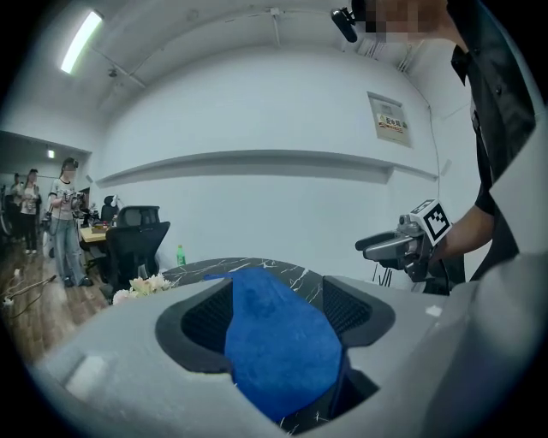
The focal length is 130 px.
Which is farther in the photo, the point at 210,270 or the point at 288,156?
the point at 288,156

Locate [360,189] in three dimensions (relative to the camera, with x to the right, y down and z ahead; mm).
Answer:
(733, -235, 1007)

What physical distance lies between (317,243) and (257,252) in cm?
53.0

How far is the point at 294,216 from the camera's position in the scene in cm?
106.7

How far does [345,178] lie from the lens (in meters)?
1.014

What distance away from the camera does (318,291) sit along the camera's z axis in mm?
462

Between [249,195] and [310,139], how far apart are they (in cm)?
66.4

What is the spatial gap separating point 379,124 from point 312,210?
99.6cm

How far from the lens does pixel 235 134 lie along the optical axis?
3.029ft

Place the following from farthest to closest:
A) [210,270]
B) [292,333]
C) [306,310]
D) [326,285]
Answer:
1. [210,270]
2. [306,310]
3. [292,333]
4. [326,285]

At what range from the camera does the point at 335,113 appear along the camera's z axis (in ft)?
2.748

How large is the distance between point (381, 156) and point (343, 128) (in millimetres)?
383

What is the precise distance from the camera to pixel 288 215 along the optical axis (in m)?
1.071

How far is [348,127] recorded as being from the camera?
0.835 metres

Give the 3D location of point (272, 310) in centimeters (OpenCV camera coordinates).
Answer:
(-1.1, 29.5, 34.8)

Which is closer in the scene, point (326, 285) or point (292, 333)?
point (326, 285)

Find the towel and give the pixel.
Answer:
[274, 341]

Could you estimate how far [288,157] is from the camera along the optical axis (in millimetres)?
1035
